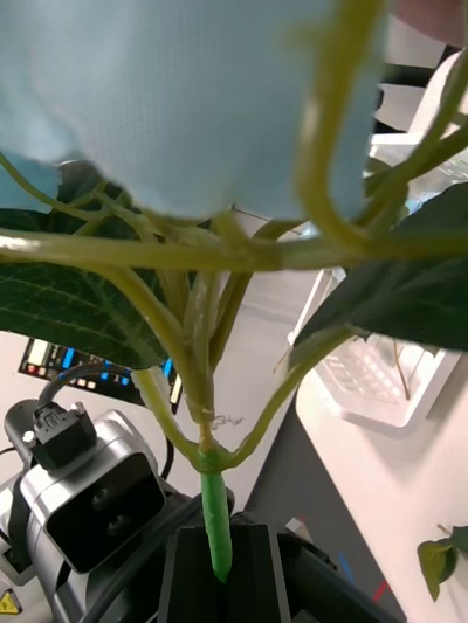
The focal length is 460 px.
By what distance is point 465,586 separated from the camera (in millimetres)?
496

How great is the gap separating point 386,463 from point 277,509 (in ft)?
6.822

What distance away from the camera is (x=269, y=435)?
9.282 ft

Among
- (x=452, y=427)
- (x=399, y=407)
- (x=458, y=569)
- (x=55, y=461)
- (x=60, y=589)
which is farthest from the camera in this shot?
(x=399, y=407)

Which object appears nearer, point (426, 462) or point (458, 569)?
point (458, 569)

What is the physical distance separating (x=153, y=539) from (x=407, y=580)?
517 millimetres

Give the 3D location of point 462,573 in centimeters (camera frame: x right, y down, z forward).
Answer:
(24.7, 28.4, 50.4)

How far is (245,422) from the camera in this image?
2640mm

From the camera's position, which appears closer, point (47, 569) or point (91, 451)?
point (91, 451)

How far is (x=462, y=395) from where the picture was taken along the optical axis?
573 mm

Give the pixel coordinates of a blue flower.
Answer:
(174, 54)

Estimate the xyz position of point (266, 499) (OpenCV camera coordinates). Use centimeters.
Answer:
(18.9, 111.6, 272.7)

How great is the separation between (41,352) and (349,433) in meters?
1.392

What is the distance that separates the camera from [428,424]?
0.612 m

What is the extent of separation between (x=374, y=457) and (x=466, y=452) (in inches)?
6.85

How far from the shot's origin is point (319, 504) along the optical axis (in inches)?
86.21

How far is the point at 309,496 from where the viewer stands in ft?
7.548

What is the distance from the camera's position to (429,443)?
1.972 ft
